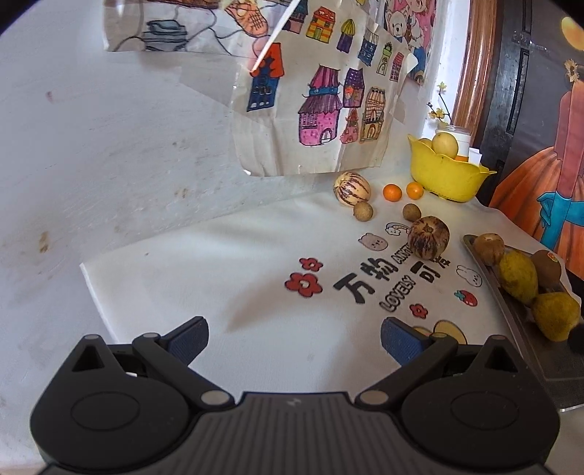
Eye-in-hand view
What depth does the camera see the spot at pixel (250, 255) at? In mm, please.
Answer: 247 millimetres
Seen from the camera, which is farther off, the spot at pixel (487, 284) or the spot at pixel (180, 57)?
Answer: The spot at pixel (487, 284)
So how much further back is the spot at pixel (378, 40) than the spot at pixel (515, 264), then? In mm, please.
Answer: 73 millimetres
What's farther from the viewpoint: the spot at pixel (431, 231) or the spot at pixel (325, 168)?
Answer: The spot at pixel (325, 168)
How long would a straight line from the spot at pixel (378, 40) to the spot at pixel (250, 255) be? In mm, please.
Answer: 388 millimetres
What's the length of the vector from the spot at pixel (515, 264) to the spot at pixel (180, 57)? In mm, please.
Answer: 411 millimetres
Could you tell me how far apart the spot at pixel (431, 231) and the spot at pixel (487, 284) really are? In mm, please.
Answer: 108 millimetres
